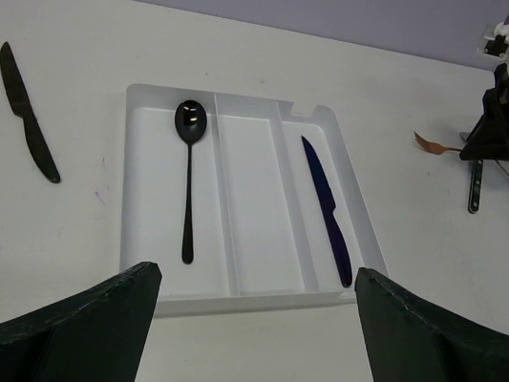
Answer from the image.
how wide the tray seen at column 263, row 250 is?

0.268 metres

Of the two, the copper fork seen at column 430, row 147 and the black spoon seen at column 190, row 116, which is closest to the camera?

the black spoon

